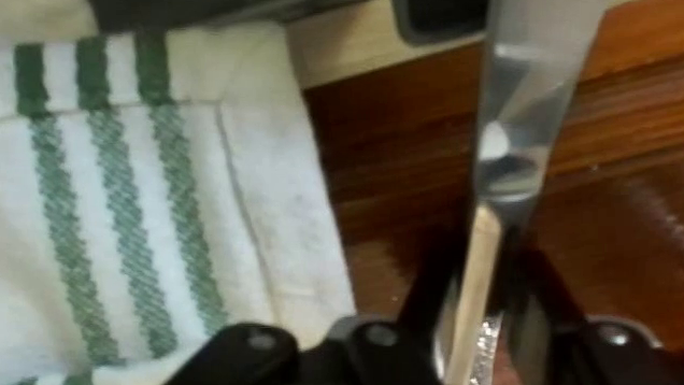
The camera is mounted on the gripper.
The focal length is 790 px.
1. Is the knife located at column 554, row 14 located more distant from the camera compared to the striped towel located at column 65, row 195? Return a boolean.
false
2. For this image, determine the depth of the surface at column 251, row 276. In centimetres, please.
15.6cm
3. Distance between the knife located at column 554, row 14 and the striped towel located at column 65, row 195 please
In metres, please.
0.095m
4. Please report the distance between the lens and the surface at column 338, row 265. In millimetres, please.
159mm
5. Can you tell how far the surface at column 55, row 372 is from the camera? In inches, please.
6.2in
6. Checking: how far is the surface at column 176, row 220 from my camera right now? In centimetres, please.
15.3cm
